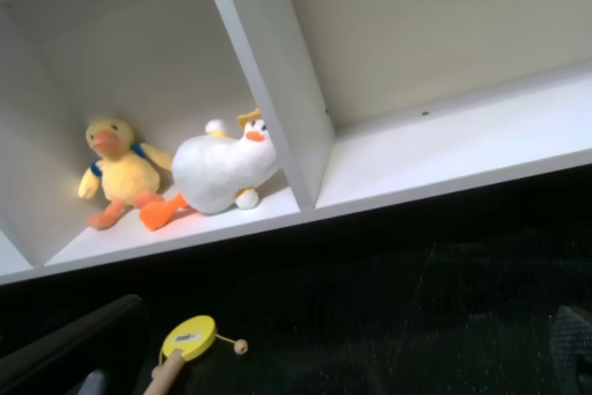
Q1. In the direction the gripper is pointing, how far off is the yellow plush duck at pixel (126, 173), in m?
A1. 0.324 m.

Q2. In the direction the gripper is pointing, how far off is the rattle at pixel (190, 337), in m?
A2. 0.168 m.

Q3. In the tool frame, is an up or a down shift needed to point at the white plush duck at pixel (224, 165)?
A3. Down.

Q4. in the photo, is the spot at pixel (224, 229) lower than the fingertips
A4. No.

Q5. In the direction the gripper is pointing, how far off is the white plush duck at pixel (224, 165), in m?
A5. 0.237 m.

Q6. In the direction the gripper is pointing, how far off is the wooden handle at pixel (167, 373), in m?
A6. 0.128 m.

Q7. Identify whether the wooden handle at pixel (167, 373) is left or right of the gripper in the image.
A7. Left.

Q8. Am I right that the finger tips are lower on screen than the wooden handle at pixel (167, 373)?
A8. No.

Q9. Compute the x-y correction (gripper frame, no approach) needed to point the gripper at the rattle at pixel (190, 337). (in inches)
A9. 5.2 in left, 8.4 in down.

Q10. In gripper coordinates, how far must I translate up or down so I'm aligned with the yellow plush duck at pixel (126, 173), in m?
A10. 0.120 m down.

